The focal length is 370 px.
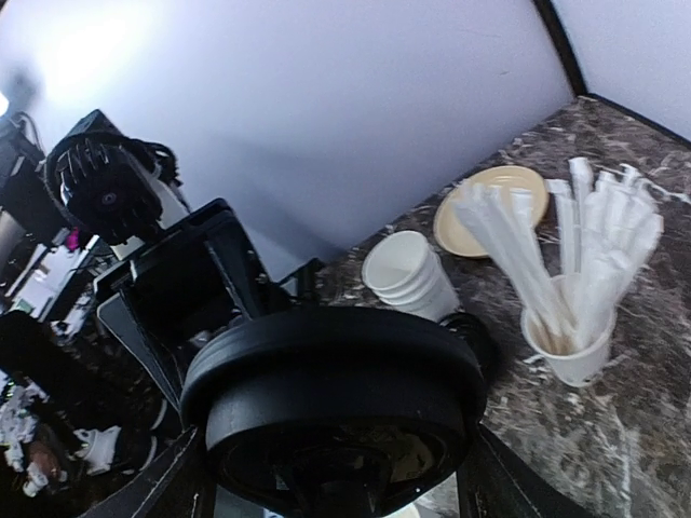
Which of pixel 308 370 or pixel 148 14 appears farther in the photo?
pixel 148 14

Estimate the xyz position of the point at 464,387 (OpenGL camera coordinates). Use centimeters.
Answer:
(3.2, -3.2, -8.5)

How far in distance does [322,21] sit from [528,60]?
16.74 inches

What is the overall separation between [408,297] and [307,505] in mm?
355

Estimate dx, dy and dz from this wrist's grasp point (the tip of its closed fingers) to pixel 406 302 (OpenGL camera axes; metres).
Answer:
(0.084, 0.001, -0.336)

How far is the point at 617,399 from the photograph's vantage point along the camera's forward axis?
0.28 m

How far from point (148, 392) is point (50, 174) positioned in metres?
0.71

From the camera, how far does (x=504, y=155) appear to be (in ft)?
2.13

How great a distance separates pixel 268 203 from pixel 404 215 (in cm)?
28.6

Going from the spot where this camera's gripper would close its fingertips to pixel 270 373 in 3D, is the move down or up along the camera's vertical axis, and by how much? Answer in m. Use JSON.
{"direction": "up", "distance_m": 0.027}

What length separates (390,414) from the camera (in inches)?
2.71

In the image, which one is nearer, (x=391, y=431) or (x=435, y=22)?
(x=391, y=431)

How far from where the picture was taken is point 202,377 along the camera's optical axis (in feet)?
0.26

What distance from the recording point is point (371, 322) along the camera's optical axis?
0.08 meters

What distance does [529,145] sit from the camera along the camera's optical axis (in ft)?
2.03

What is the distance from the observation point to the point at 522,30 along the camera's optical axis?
578mm

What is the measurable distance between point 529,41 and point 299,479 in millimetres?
820

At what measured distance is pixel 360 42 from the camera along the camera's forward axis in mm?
590

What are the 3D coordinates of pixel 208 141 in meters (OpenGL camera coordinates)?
(-0.250, 0.233, -0.678)

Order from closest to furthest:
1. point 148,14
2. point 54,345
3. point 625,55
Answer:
point 625,55
point 148,14
point 54,345

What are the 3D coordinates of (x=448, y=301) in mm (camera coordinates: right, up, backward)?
(145, -53, -457)

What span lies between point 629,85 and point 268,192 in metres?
0.75

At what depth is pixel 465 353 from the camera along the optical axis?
8.3cm

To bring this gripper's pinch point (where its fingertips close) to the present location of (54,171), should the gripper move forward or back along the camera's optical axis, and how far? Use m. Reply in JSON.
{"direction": "forward", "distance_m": 0.038}

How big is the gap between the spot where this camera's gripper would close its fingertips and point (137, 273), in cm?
15.5

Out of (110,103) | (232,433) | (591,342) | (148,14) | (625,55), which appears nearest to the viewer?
(232,433)

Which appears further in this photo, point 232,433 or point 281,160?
point 281,160
